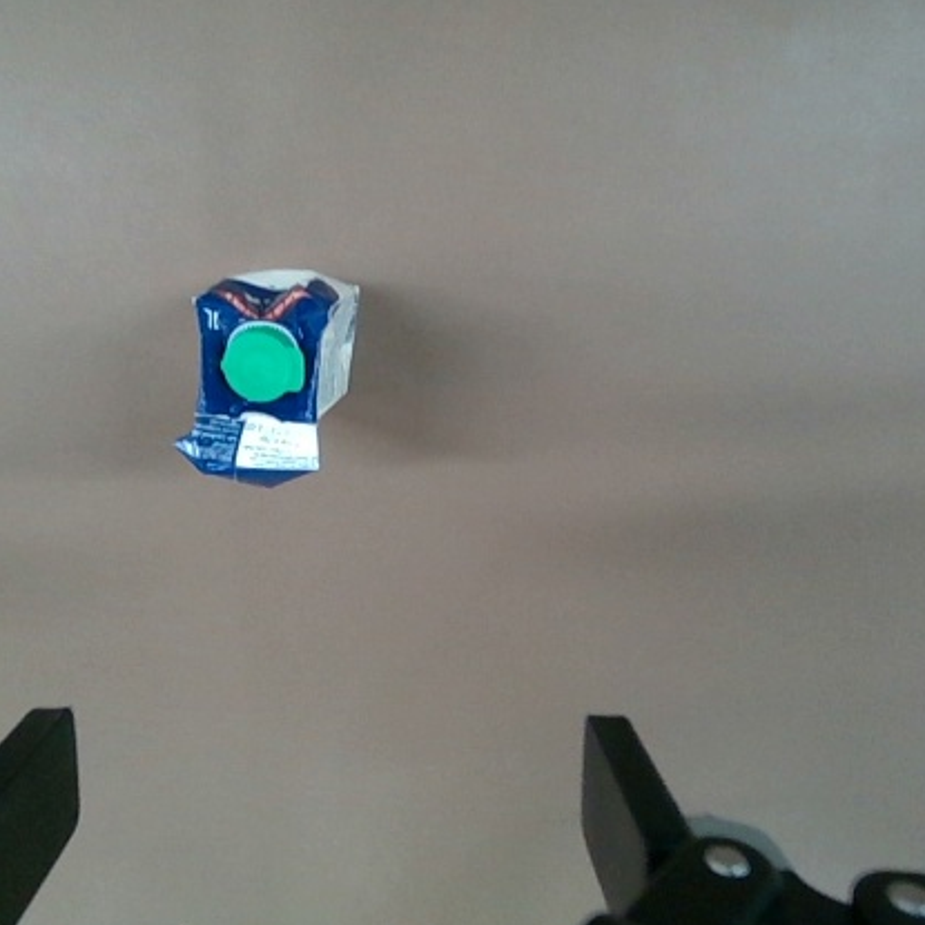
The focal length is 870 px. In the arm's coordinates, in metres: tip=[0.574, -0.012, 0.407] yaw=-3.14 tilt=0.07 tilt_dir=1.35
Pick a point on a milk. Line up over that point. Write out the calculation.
Milk: at (261, 382)
Where the gripper would land: (381, 404)
Error right in the image ≈ -0.045 m
Error up in the image ≈ 0.041 m
Image right, in the arm's axes = (cos(yaw), sin(yaw)) = (cos(-3.14), sin(-3.14)) = (-1.000, -0.002)
Image up, in the arm's axes = (-sin(yaw), cos(yaw)) = (0.002, -1.000)
Move = error right · image right + error up · image up = -0.045 · (-1.000, -0.002) + 0.041 · (0.002, -1.000) = (0.045, -0.041) m
Target = tip + move = (0.574, -0.012) + (0.045, -0.041) = (0.619, -0.053) m
Length of the move = √(0.045² + (-0.041)²) = 0.061 m
Lined up before the move (within 0.02 m)? 0.061 ≥ 0.02, so no
